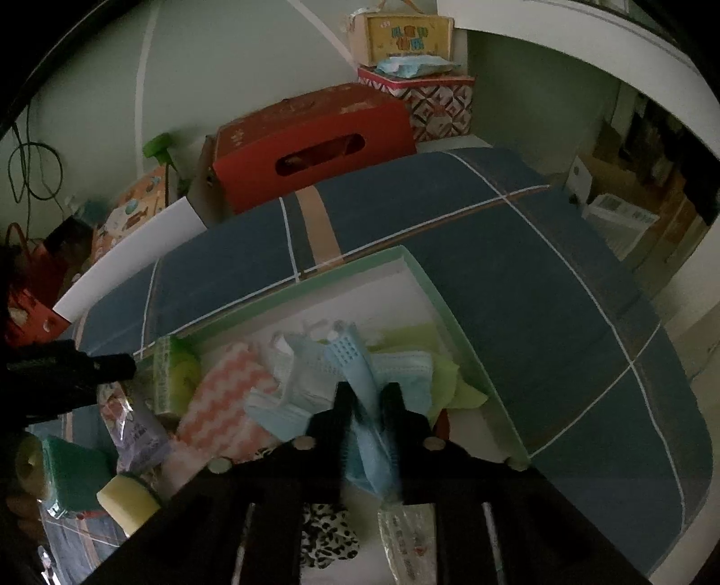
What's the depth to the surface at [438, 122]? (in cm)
The camera is 46 centimetres from the surface at [438, 122].
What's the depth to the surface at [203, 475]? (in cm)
The camera is 6 centimetres from the surface at [203, 475].
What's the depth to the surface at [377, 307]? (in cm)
The camera is 21 centimetres from the surface at [377, 307].
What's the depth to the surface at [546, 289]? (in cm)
The camera is 20 centimetres from the surface at [546, 289].
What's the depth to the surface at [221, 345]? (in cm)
The camera is 21 centimetres from the surface at [221, 345].
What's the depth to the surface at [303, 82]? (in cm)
The camera is 44 centimetres from the surface at [303, 82].
